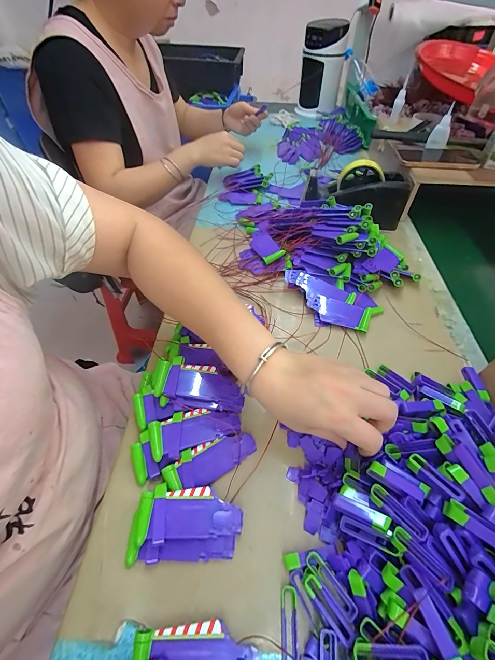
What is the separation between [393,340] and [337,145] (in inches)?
26.80

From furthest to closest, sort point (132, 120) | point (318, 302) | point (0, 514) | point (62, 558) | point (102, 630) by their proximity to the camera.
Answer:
point (132, 120) > point (318, 302) > point (62, 558) > point (102, 630) > point (0, 514)

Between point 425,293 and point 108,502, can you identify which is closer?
point 108,502

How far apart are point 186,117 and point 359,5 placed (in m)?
0.60

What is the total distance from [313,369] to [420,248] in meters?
0.41

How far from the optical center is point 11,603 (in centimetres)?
25.7

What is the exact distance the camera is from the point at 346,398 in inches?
9.86

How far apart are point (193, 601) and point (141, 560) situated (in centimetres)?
5.4

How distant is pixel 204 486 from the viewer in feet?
0.96

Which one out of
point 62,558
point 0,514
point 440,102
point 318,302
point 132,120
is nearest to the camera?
point 0,514

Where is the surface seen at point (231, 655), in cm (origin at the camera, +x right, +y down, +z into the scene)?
(-1.0, 23.3, 23.2)

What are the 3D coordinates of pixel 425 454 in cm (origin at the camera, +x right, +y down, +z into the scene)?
(16.3, 11.1, 27.0)

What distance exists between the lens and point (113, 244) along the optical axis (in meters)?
0.32

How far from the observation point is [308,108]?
3.107 feet

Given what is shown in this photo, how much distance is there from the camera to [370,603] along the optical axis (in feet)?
0.76

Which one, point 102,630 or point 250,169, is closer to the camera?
point 102,630

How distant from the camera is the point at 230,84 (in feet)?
3.70

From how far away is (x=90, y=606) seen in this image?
0.833ft

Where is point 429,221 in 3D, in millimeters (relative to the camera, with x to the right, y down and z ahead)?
(449, -270, 690)

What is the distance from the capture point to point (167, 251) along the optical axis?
30.8 cm

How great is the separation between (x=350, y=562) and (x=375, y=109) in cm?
107.2

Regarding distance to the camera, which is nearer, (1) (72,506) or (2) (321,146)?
(1) (72,506)

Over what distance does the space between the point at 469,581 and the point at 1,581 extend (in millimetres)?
344
